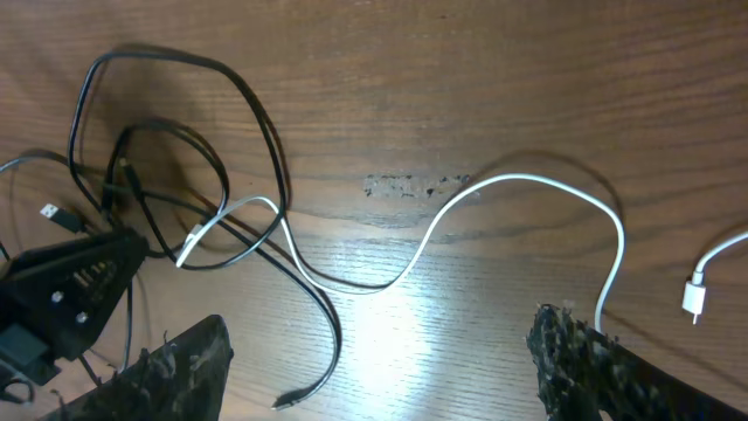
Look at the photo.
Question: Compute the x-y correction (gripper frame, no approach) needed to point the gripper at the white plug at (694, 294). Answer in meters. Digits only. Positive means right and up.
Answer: 0.192, -0.068

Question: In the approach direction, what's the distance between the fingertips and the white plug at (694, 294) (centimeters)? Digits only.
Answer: 11.2

